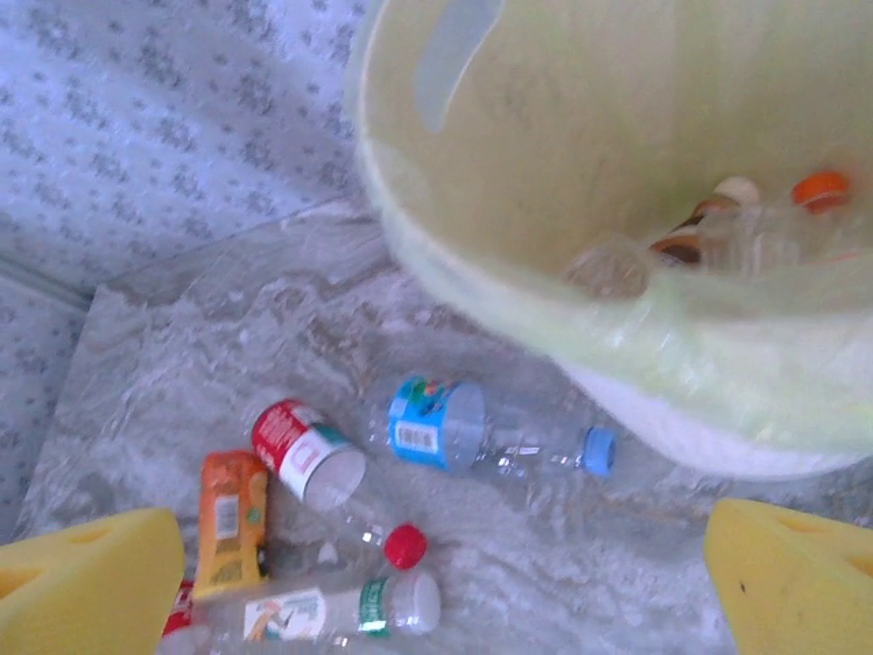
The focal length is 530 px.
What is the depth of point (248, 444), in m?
0.568
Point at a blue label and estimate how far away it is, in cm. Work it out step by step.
Pixel: (416, 415)
Edge pixels: (416, 462), (423, 376)
Size in the image = sqrt((423 - 416)^2 + (462 - 376)^2) = 86 px
Physical size ≈ 6.7 cm
Distance = focal length * physical size / size in the image = 530 * 6.7 / 86 = 41.3 cm
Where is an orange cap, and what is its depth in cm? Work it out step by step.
Pixel: (820, 191)
Edge pixels: (814, 173), (828, 209)
Size in the image = sqrt((828 - 814)^2 + (209 - 173)^2) = 39 px
Physical size ≈ 2.6 cm
Distance = focal length * physical size / size in the image = 530 * 2.6 / 39 = 35.3 cm
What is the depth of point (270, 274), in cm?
66.5
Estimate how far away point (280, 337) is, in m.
0.611
